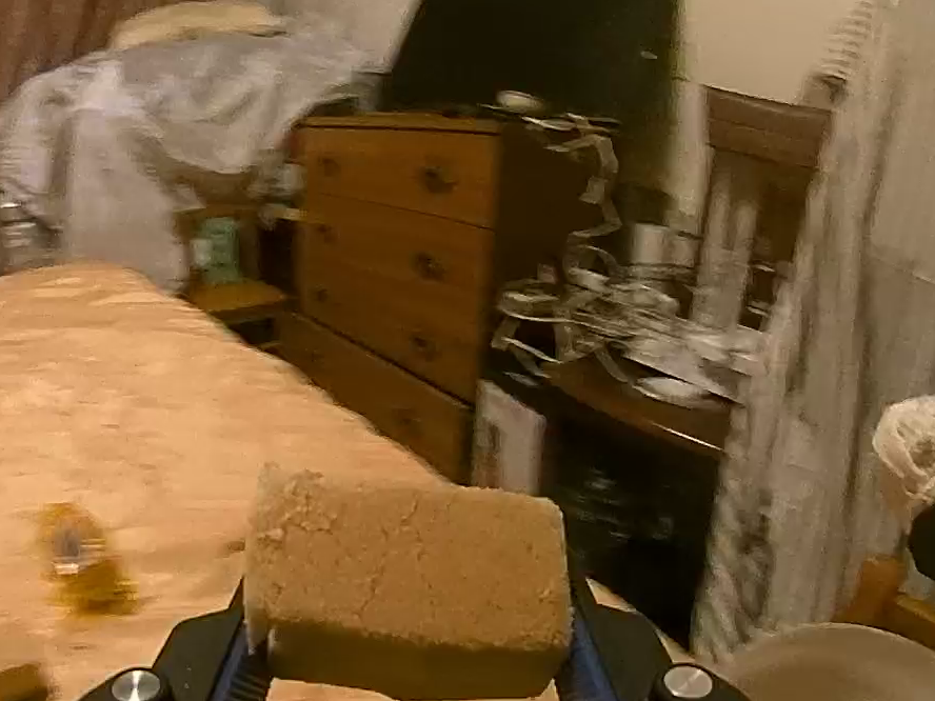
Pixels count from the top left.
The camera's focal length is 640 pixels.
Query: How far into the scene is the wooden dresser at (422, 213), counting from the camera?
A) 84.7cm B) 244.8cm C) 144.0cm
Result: C
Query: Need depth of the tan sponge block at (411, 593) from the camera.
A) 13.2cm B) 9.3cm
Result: B
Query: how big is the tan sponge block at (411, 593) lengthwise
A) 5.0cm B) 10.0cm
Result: A
